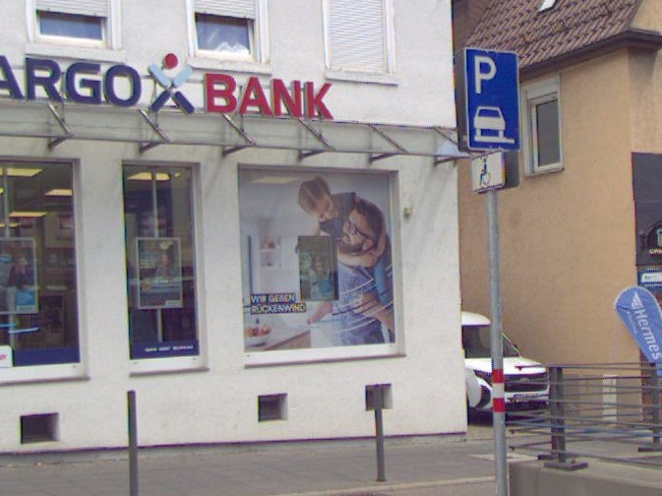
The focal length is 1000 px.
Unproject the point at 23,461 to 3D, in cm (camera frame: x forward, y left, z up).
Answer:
(1114, 348, -232)

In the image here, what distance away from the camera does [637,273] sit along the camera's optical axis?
1690 cm

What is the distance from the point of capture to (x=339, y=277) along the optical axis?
14059mm

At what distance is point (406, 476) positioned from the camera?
10.6m

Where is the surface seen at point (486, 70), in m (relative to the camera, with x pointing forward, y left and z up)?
(6.54, -1.00, 1.09)

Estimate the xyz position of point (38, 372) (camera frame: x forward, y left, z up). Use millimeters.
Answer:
(11590, 3432, -1403)

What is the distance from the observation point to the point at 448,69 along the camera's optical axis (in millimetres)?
6479

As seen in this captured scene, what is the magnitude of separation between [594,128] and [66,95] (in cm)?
966

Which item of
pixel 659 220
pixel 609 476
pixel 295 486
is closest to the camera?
pixel 609 476

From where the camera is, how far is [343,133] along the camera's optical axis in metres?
14.0

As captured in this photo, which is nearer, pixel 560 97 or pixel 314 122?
pixel 314 122

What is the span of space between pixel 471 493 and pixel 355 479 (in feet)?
4.45

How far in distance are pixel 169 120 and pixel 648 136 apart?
880 cm

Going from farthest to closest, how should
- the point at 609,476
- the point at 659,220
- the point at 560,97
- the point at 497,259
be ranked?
the point at 497,259
the point at 560,97
the point at 659,220
the point at 609,476

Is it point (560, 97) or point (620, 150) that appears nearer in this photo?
point (620, 150)

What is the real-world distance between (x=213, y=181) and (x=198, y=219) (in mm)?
511

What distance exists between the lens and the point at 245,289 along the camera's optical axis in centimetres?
1329

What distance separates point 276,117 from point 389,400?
414 cm

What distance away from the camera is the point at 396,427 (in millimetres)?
14274

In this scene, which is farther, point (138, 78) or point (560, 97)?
point (560, 97)

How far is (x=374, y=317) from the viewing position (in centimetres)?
1435

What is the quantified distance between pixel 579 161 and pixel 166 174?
24.8 ft

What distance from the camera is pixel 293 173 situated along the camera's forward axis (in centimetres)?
1379
